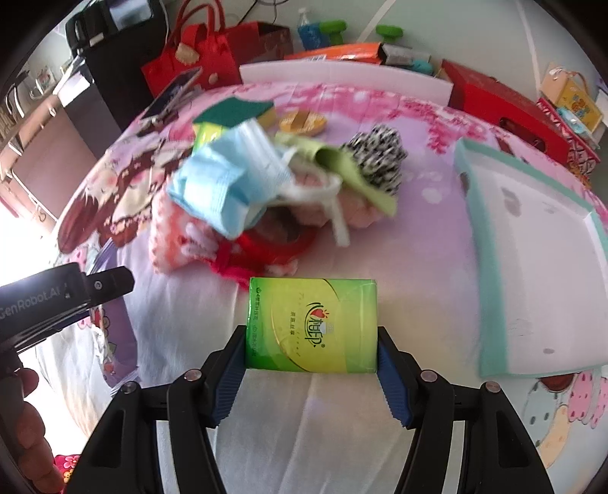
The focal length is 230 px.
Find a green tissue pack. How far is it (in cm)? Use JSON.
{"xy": [312, 323], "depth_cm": 10.4}
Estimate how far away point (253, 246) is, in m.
0.135
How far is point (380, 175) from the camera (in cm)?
15.0
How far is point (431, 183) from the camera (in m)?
0.189
